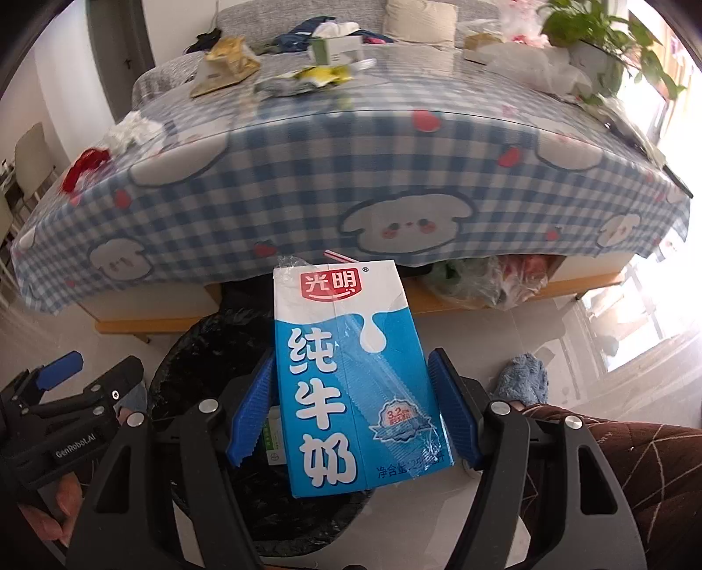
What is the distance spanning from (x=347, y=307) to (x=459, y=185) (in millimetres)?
154

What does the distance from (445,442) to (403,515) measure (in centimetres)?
45.1

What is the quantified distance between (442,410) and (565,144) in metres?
0.24

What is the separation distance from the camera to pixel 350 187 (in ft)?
0.67

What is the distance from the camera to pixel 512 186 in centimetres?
20.5

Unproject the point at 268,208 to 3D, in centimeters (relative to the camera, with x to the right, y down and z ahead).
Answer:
(-7.4, -6.4, 21.0)

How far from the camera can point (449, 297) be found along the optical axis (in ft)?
1.26

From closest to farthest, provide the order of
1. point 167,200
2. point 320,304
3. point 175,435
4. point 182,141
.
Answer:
point 175,435
point 320,304
point 182,141
point 167,200

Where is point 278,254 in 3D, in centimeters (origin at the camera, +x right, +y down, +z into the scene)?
(-7.9, -3.1, 25.9)

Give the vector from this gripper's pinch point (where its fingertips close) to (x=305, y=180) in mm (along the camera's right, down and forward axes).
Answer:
(-41, -116, 63)

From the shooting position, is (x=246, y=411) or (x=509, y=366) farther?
(x=509, y=366)

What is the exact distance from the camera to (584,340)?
52.5 cm

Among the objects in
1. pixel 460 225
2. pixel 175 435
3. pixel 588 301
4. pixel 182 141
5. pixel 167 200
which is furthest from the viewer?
pixel 588 301

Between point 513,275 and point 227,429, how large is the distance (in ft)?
1.38

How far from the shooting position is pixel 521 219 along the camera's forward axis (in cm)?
24.0

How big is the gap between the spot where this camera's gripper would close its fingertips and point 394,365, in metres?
0.03

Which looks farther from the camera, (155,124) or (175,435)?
(155,124)

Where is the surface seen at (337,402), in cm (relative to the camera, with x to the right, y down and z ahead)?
(-0.8, 4.5, 9.6)

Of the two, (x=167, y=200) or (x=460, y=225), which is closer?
(x=167, y=200)

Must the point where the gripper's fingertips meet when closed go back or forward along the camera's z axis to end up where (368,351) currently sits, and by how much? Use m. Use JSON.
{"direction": "back", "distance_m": 0.019}

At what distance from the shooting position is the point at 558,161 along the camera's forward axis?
0.18 meters

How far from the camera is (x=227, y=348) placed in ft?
1.04

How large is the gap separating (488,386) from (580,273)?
0.997ft

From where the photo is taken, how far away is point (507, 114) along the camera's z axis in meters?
0.17

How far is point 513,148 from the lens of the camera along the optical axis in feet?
0.56

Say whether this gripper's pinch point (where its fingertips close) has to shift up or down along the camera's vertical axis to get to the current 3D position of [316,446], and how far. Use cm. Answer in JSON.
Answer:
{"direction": "down", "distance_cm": 2.2}

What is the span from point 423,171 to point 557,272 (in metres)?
0.38
